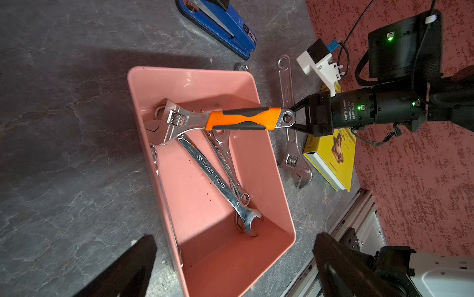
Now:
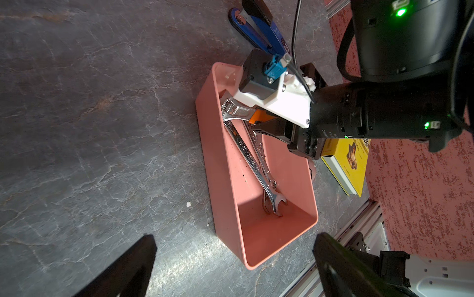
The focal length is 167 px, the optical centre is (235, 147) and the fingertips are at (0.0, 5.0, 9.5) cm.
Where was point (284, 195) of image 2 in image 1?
[259, 210]
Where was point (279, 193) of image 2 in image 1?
[252, 208]
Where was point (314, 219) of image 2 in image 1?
[291, 236]
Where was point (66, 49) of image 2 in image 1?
out of view
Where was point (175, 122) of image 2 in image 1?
[108, 143]
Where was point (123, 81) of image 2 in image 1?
[21, 100]
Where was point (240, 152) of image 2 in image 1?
[200, 168]
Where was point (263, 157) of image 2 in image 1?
[230, 168]
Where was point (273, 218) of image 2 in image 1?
[248, 239]
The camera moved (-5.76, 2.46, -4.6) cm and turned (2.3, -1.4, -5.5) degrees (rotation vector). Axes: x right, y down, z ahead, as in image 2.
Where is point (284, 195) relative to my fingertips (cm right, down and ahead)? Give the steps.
In image 1: (259, 210)
Lens distortion: small
Corrected for the turn = (259, 210) rotated by (-2.3, 1.4, 5.5) degrees = (257, 220)
Shift in x = 257 - 284 = -27 px
Pixels from centre = 257 - 235 = 22 px
Depth = (focal length * move right - pixels from centre * move ahead) / shift = (167 * (-5.76) - 22 * (-4.6)) / (-27) = (-961.92 - (-101.2)) / (-27) = -860.72 / (-27) = 31.9 cm
Right of the camera: about 9.4 cm
Down from the camera: about 8.7 cm
From the fingertips = (right, down, depth) - fingertips = (9.4, 8.7, 31.9) - (0.0, 5.0, 9.5) = (9.4, 3.7, 22.4) cm
Would closing now pinch that exact spot? no
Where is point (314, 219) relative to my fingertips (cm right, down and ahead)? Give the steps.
In image 1: (291, 236)
Lens distortion: small
Corrected for the turn = (291, 236) rotated by (-2.3, 1.4, 5.5) degrees = (288, 251)
Shift in y = 251 - 219 = 32 px
Pixels from centre = 251 - 147 = 104 px
Depth = (focal length * move down - pixels from centre * move ahead) / shift = (167 * 2.46 - 104 * (-4.6)) / 32 = (410.82 - (-478.4)) / 32 = 889.22 / 32 = 27.8 cm
Right of the camera: about 13.2 cm
Down from the camera: about 11.3 cm
From the fingertips = (right, down, depth) - fingertips = (13.2, 11.3, 27.8) - (0.0, 5.0, 9.5) = (13.2, 6.3, 18.3) cm
Would closing now pinch that exact spot? no
